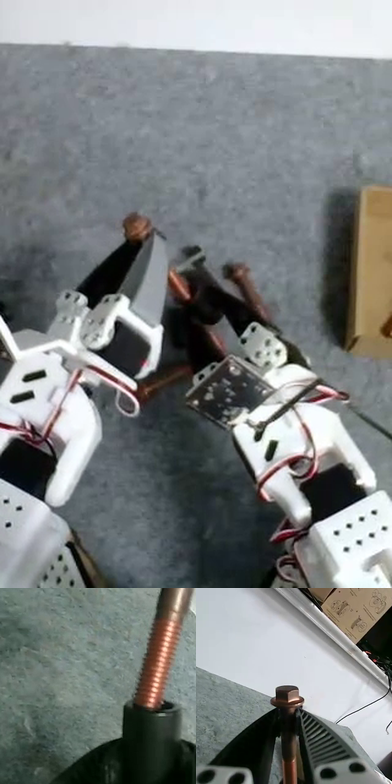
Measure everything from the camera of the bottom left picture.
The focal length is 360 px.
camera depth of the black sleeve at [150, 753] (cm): 11.3
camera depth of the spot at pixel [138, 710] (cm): 11.0
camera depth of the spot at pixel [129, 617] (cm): 39.1
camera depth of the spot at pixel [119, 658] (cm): 33.3
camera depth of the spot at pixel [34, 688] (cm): 26.6
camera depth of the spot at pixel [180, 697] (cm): 33.4
